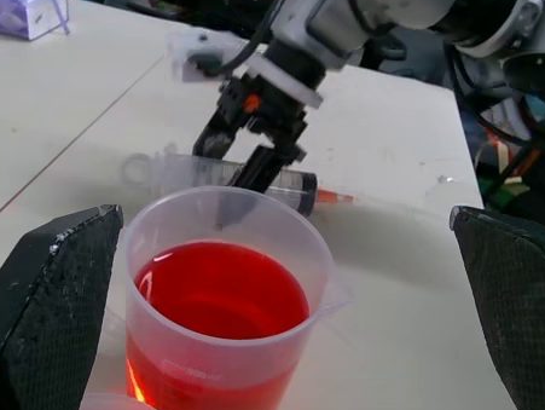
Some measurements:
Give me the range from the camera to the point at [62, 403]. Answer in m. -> About 0.070 m
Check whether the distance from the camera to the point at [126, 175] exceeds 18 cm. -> Yes
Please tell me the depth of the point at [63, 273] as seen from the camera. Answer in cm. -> About 7.1 cm
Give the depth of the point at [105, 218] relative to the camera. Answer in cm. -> About 9.1 cm
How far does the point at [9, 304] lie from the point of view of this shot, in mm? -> About 61 mm
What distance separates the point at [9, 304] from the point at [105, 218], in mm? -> About 32 mm
